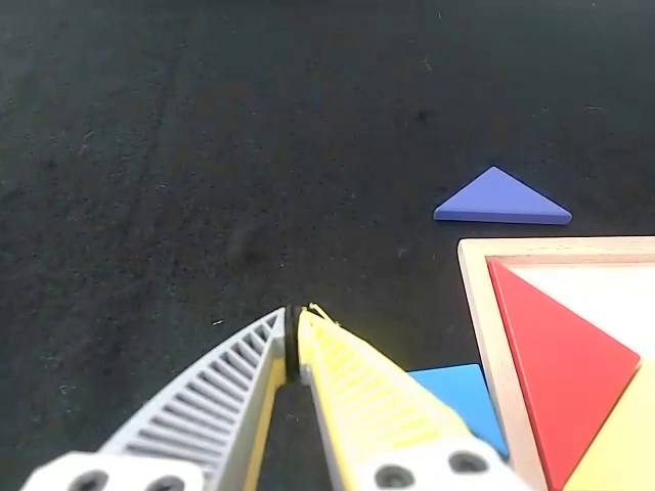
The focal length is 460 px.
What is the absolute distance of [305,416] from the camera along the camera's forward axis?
0.580 feet

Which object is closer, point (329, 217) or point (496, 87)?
point (329, 217)

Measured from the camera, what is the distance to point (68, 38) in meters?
0.332

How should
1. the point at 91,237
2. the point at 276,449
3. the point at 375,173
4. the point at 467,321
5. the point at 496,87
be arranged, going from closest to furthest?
the point at 276,449 → the point at 467,321 → the point at 91,237 → the point at 375,173 → the point at 496,87

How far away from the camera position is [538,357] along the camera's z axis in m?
0.184

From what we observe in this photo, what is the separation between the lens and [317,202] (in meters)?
0.242

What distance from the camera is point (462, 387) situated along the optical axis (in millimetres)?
172

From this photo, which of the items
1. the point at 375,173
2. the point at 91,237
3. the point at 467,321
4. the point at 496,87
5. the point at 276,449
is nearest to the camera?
the point at 276,449

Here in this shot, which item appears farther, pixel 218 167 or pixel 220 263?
pixel 218 167

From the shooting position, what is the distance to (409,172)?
10.03 inches

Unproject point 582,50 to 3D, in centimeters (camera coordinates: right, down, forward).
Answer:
(18.6, -13.2, 32.6)

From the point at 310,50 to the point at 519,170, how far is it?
0.164 metres

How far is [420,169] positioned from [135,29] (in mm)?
237

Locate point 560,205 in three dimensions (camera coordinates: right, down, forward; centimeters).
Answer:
(12.5, -1.8, 24.0)

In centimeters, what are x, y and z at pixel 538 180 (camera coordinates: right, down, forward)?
(11.9, -3.2, 25.1)

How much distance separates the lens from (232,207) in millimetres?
239

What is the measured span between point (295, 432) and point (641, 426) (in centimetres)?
12.6

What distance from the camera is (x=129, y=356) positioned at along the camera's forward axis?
191 millimetres

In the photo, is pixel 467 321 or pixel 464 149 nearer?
pixel 467 321

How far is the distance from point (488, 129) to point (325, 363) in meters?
0.215

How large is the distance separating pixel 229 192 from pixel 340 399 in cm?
16.7

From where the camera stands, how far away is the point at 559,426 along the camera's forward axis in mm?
167

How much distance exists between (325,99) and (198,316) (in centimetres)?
16.2
